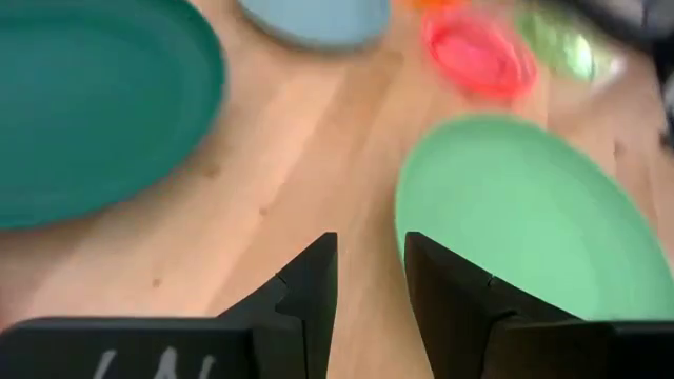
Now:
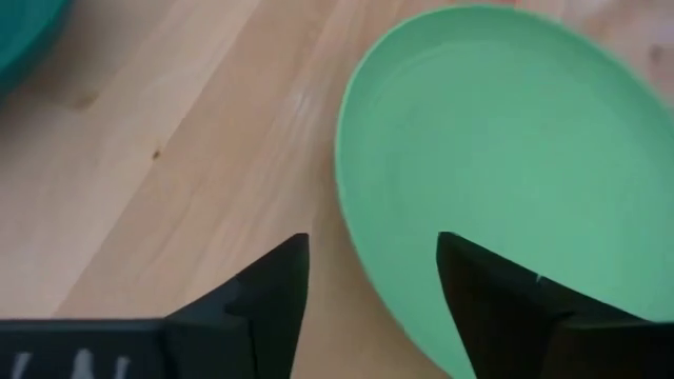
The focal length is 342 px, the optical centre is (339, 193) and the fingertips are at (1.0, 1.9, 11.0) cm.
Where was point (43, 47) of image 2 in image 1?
[200, 139]
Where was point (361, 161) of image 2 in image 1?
[407, 225]
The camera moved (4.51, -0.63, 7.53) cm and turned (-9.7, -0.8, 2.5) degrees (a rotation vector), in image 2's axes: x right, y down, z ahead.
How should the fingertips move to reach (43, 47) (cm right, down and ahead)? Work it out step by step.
In image 1: (200, 139)
Lens distortion: small
Corrected for the turn = (200, 139) rotated by (9.7, 0.8, -2.5) degrees = (196, 84)
Shift in x = 196 - 43 = 153 px
Pixels from centre = 196 - 339 = -143 px
Depth = (focal length * move right - pixels from centre * move ahead) / shift = (342 * 4.51 - (-143) * 7.53) / 153 = (1542.42 - (-1076.79)) / 153 = 2619.21 / 153 = 17.1 cm
Right of the camera: about -15.0 cm
Down from the camera: about -7.4 cm
From the fingertips = (right, down, depth) - fingertips = (-15.0, -7.4, 17.1) - (1.0, 1.9, 11.0) = (-16.0, -9.3, 6.1) cm
Between the fingers? no
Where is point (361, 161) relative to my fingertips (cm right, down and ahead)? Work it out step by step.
In image 1: (407, 225)
Lens distortion: small
Corrected for the turn = (407, 225) rotated by (9.7, 0.8, -2.5) degrees = (412, 164)
Shift in x = 412 - 361 = 51 px
Pixels from centre = 412 - 339 = 73 px
Depth = (focal length * move right - pixels from centre * move ahead) / shift = (342 * 4.51 - 73 * 7.53) / 51 = (1542.42 - 549.69) / 51 = 992.73 / 51 = 19.5 cm
Right of the camera = (x - centre x) * depth / focal length = (361 - 339) * 19.5 / 342 = 1.3 cm
Down from the camera = (y - centre y) * depth / focal length = (161 - 193) * 19.5 / 342 = -1.8 cm
From the fingertips = (right, down, depth) - fingertips = (1.3, -1.8, 19.5) - (1.0, 1.9, 11.0) = (0.3, -3.7, 8.5) cm
Between the fingers? no
